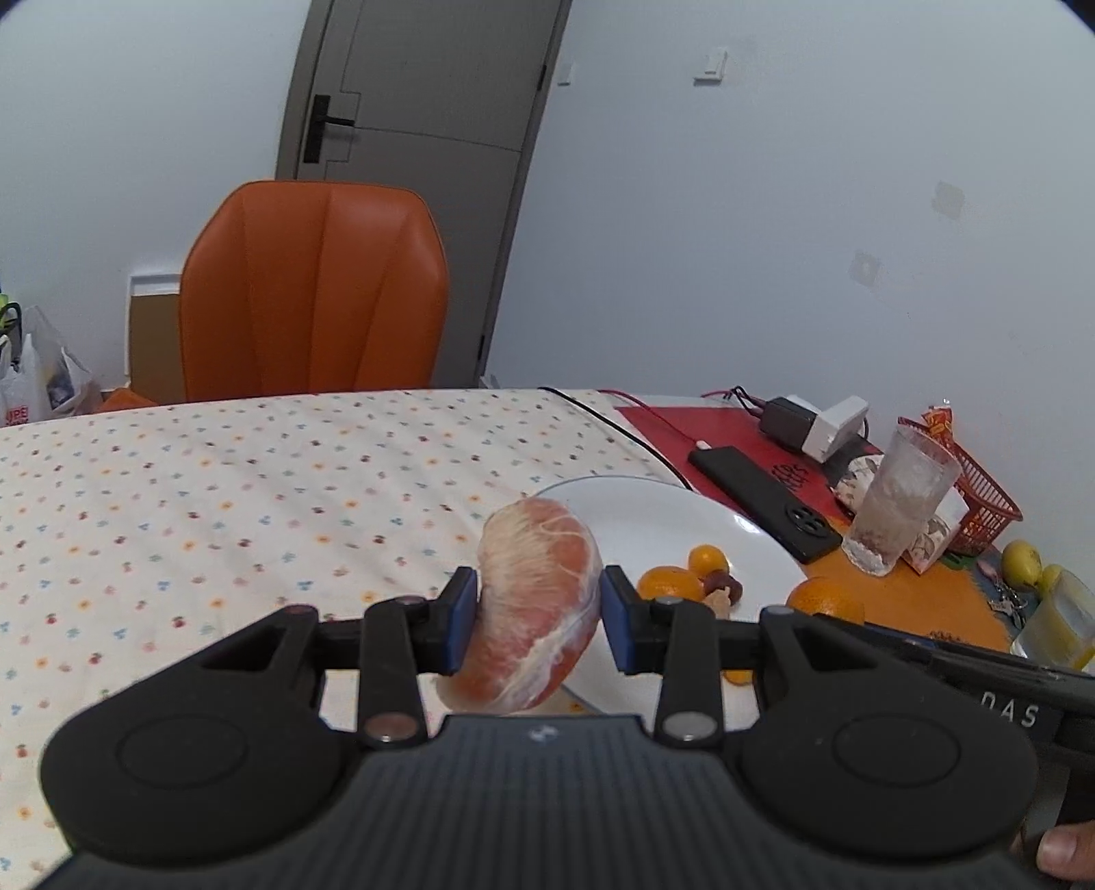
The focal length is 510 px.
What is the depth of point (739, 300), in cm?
96.2
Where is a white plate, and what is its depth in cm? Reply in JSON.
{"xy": [658, 514], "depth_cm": 35.3}
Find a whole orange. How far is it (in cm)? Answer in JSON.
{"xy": [825, 600], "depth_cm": 18.0}
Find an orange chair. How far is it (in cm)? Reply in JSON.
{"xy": [315, 288], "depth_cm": 82.3}
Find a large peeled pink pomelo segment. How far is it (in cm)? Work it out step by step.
Location: (538, 603)
Edge pixels: (479, 598), (595, 632)
Apparent span = √((595 − 479)² + (632 − 598)²) = 121 px
Actual span ≈ 3.3 cm
Depth = focal length × actual span / apparent span = 510 × 3.3 / 121 = 13.9 cm
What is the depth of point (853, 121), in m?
0.638
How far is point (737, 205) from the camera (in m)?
0.922
